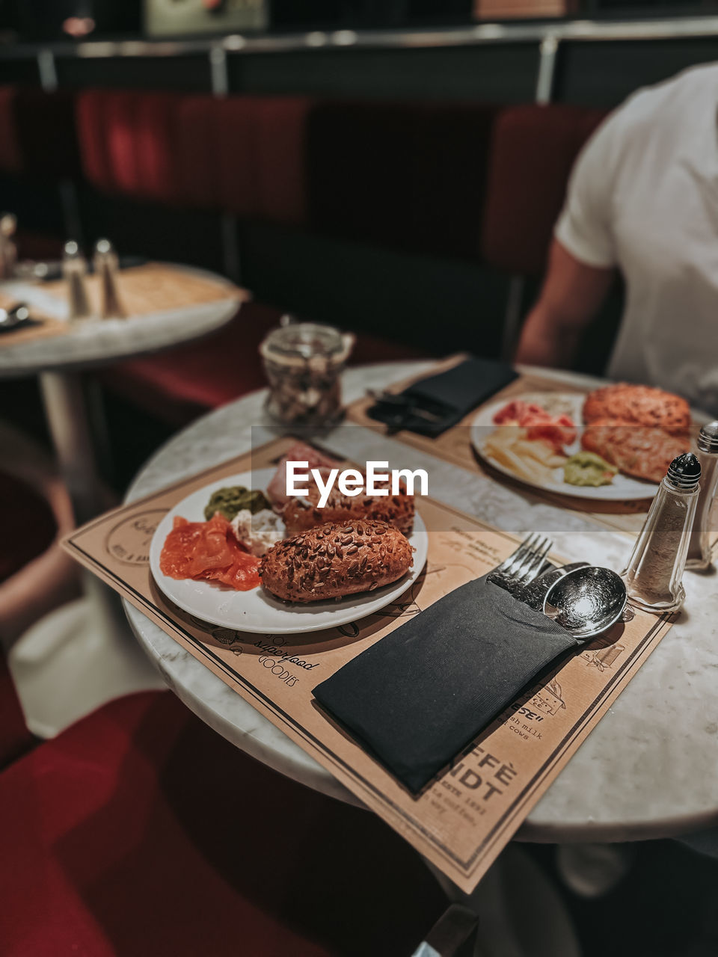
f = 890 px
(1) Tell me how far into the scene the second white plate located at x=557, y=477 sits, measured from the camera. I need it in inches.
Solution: 33.3 in from the camera.
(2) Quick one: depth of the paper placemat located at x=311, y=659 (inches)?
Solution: The paper placemat located at x=311, y=659 sits about 24.7 in away.
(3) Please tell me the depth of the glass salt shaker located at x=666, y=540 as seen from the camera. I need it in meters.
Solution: Approximately 0.672 m.
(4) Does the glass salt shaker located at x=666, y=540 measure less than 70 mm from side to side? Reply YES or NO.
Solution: YES
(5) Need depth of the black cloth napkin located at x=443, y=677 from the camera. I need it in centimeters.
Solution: Somewhere near 60.3 cm.
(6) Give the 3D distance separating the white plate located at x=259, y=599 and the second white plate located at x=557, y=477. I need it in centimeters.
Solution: About 33.2 cm apart.
